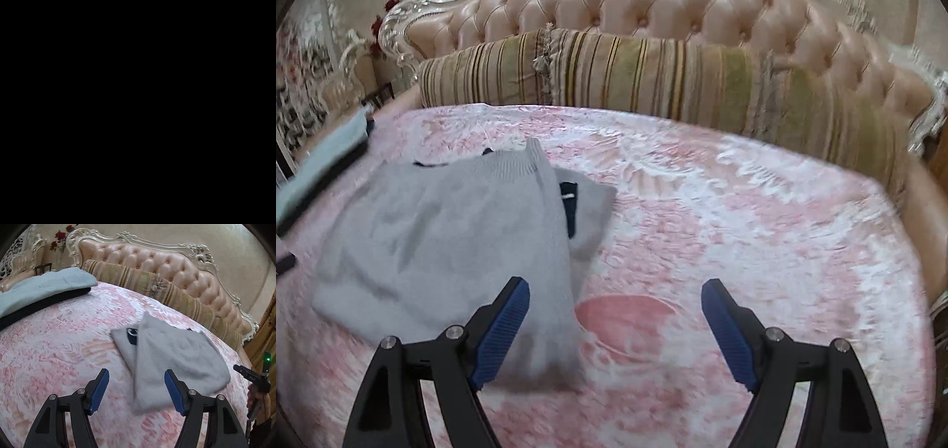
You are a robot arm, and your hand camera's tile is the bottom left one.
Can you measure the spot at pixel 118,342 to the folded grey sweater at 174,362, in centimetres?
That's roughly 12.0 centimetres.

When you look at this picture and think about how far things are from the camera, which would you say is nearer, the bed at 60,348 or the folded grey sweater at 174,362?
The bed is closest.

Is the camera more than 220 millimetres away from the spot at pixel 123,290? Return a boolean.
True

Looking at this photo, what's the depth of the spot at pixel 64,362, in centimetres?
14.8 centimetres from the camera.

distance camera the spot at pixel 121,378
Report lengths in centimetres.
Somewhere near 17.0 centimetres.

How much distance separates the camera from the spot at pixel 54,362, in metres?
Approximately 0.140 metres.

